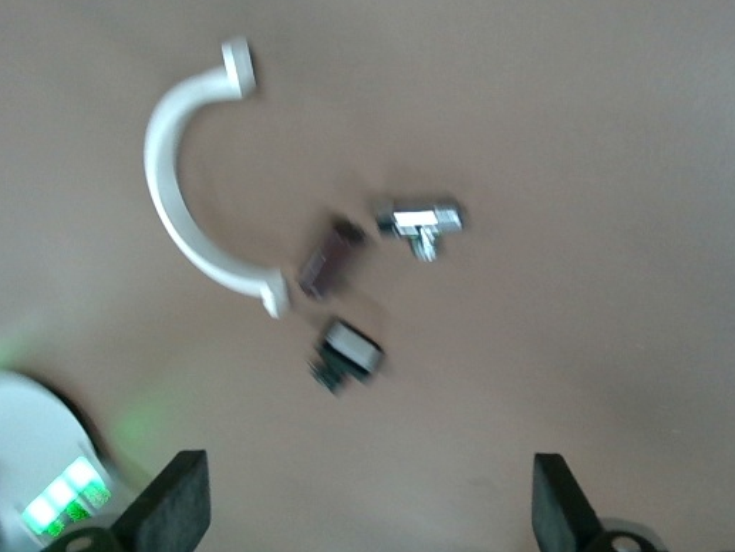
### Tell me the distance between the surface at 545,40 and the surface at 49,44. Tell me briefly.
The straight-line distance between the surface at 545,40 and the surface at 49,44 is 35.8 centimetres.

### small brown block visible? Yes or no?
Yes

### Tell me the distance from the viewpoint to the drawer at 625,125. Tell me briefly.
I'd need a view that shows the drawer, and this one doesn't.

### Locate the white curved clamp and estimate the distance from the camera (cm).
165,179, 43.2 centimetres

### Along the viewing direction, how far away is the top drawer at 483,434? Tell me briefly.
I can't answer that: there isn't a top drawer in the photo.

